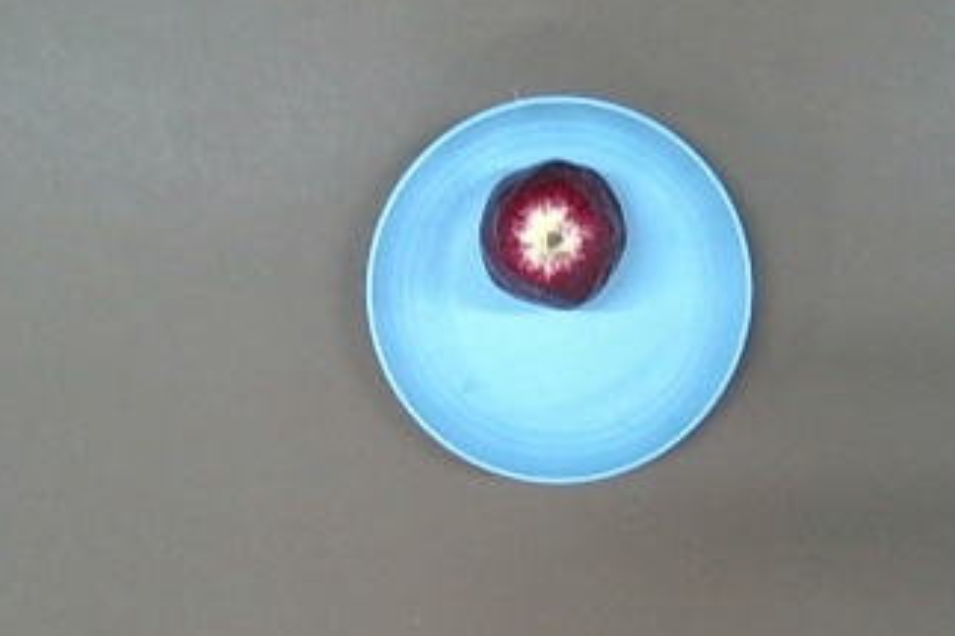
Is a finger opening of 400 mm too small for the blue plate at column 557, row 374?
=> no
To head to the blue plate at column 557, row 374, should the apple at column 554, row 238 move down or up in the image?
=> down
